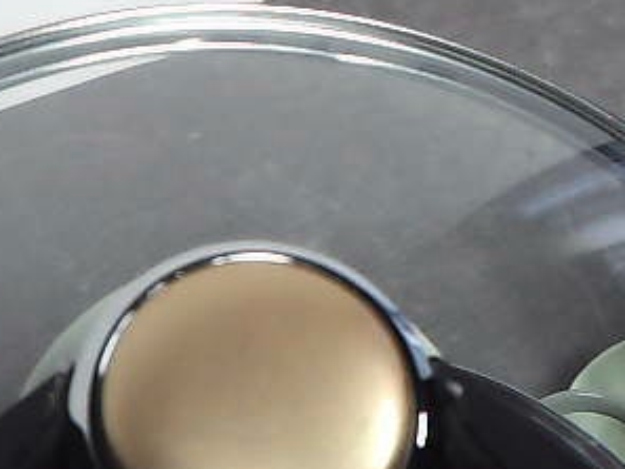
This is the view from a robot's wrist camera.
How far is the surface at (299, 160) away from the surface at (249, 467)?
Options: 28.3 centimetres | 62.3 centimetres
62.3 centimetres
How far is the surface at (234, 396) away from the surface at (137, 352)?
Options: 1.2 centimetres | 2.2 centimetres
1.2 centimetres
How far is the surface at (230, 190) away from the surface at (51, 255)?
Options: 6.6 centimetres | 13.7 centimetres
13.7 centimetres
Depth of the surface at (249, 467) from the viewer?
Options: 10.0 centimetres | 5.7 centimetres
10.0 centimetres
